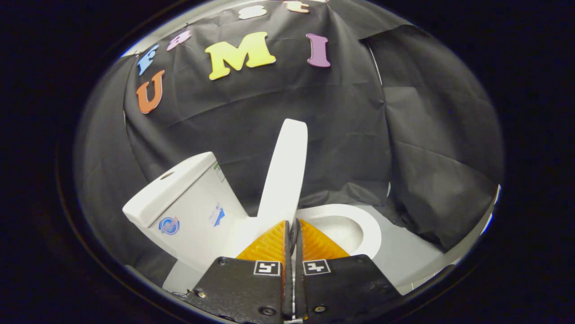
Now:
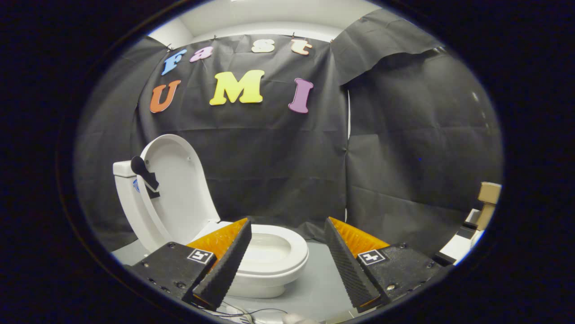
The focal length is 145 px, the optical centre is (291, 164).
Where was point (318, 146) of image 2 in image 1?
[351, 101]
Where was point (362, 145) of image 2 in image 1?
[400, 98]
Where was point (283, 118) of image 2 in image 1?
[305, 74]
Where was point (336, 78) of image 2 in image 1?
[351, 33]
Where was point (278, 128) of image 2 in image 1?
[302, 87]
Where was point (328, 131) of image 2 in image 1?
[358, 83]
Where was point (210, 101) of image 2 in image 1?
[210, 76]
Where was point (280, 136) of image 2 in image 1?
[308, 95]
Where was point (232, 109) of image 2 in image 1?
[241, 77]
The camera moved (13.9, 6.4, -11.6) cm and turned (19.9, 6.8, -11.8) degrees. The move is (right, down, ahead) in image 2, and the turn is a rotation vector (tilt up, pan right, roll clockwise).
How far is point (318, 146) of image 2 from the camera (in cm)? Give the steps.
Match in image 1: (351, 101)
Lens distortion: too large to triangulate
Estimated depth ≈ 105.0 cm
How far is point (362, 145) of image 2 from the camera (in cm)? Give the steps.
Match in image 1: (400, 98)
Lens distortion: too large to triangulate
Estimated depth ≈ 83.3 cm
